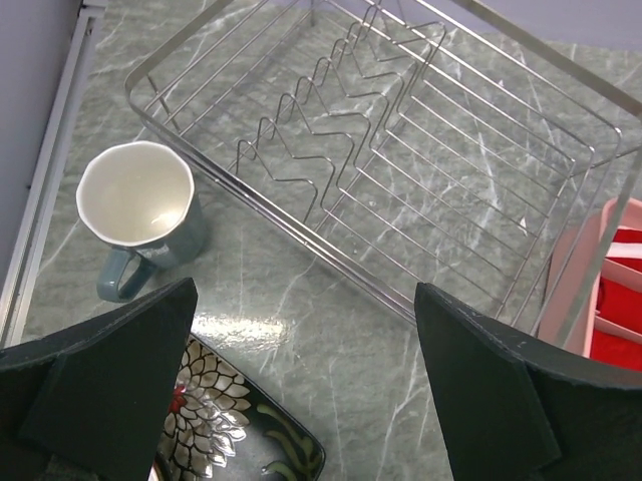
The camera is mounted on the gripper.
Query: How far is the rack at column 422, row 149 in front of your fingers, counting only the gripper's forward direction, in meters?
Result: Estimated 0.300 meters.
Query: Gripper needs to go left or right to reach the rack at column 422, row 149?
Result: right
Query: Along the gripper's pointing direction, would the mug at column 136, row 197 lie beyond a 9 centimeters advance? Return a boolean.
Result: True
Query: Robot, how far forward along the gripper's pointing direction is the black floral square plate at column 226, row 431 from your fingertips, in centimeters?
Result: Close to 0.6 centimeters.
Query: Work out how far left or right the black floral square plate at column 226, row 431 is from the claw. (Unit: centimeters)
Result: Roughly 7.4 centimeters to the left.
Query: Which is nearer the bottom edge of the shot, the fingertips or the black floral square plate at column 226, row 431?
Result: The black floral square plate at column 226, row 431 is nearer the bottom of the shot than the fingertips.
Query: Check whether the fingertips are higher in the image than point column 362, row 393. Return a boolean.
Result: True.
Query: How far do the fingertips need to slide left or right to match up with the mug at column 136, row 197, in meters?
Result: Should be 0.153 meters to the left.
